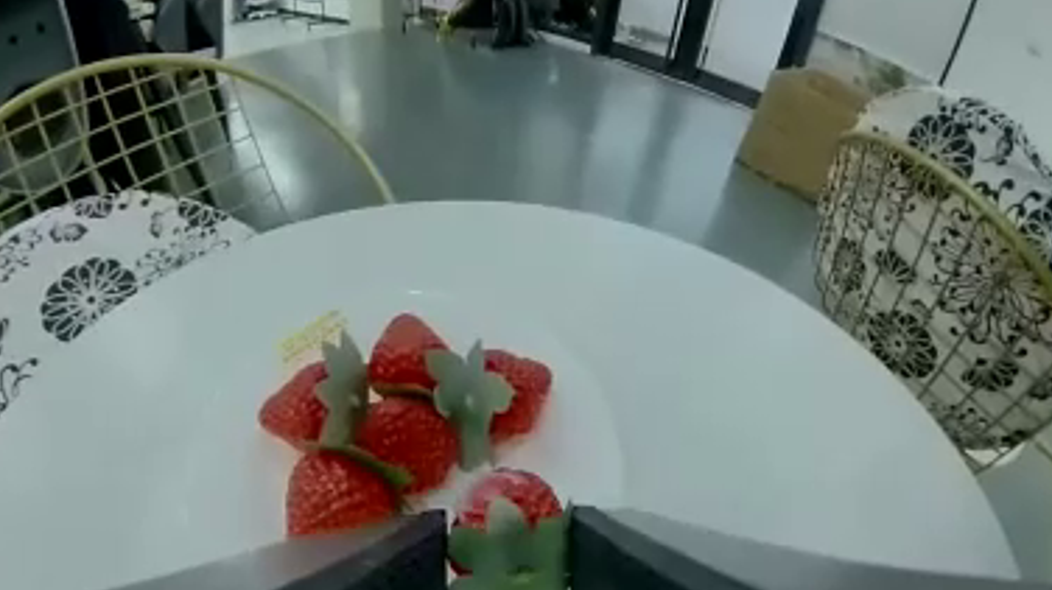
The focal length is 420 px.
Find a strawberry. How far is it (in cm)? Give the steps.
Position in the image: (530, 378)
Edges: (517, 357), (523, 432)
Span in the image = sqrt((523 - 517)^2 + (432 - 357)^2) = 75 px
Actual span: about 2.7 cm
Distance = focal length * actual span / span in the image = 420 * 2.7 / 75 = 15.1 cm
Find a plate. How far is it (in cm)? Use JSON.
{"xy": [236, 471], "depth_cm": 12.8}
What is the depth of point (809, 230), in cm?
170.2
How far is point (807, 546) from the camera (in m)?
0.127
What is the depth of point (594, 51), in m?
3.417
